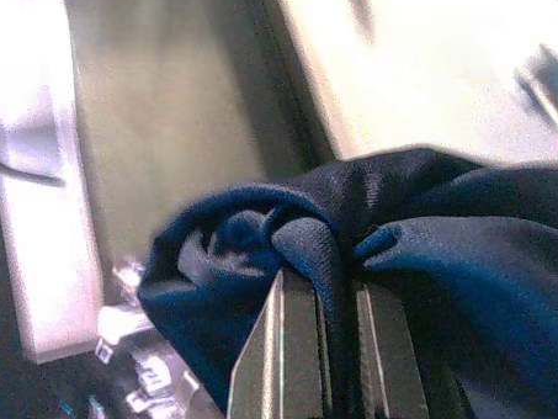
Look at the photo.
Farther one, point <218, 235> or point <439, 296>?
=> point <218, 235>
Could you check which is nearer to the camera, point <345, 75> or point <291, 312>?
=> point <291, 312>
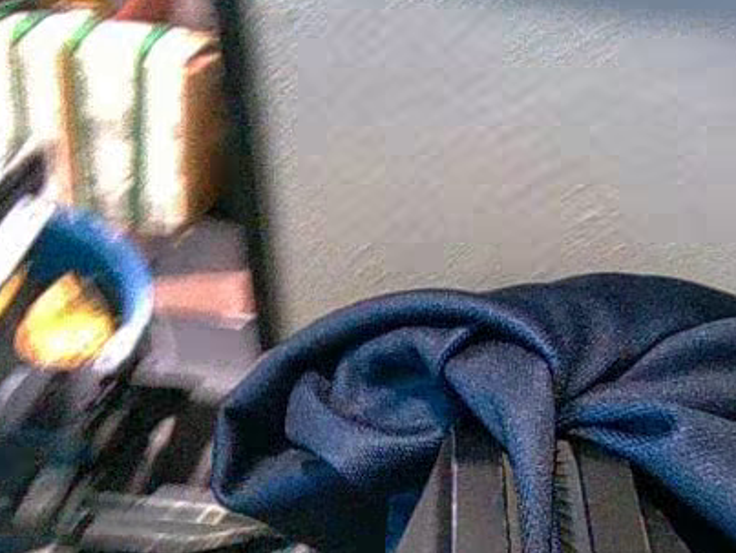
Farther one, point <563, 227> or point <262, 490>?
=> point <563, 227>
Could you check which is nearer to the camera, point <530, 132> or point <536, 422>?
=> point <536, 422>
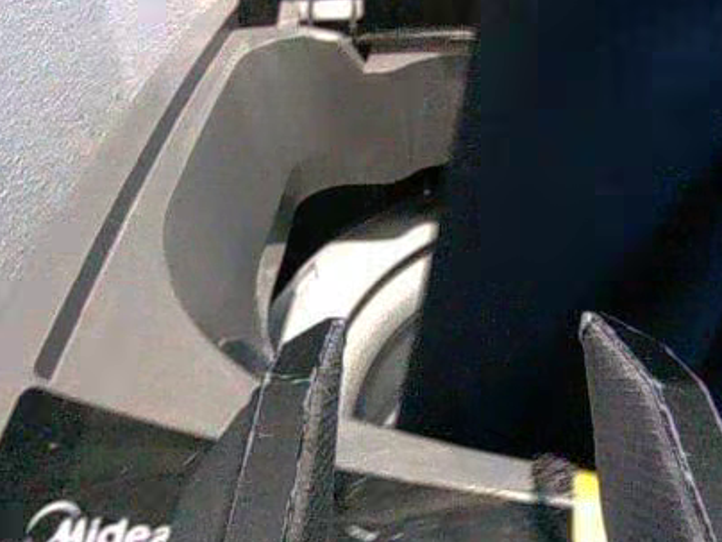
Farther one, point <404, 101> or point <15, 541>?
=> point <404, 101>
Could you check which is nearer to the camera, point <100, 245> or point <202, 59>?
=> point <100, 245>
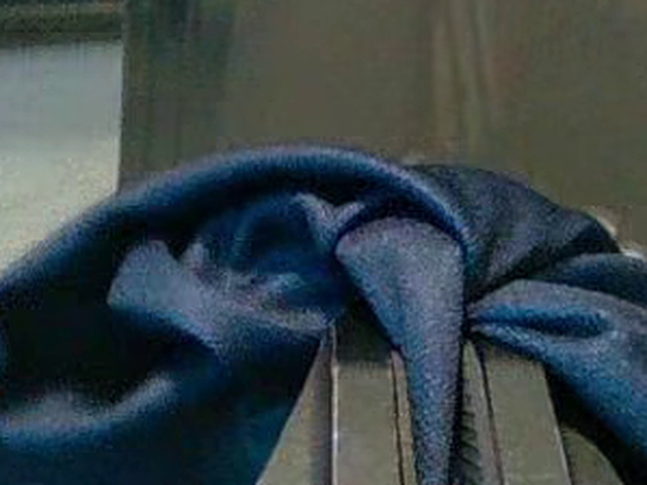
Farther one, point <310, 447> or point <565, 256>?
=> point <565, 256>
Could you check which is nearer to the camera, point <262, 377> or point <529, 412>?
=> point <529, 412>
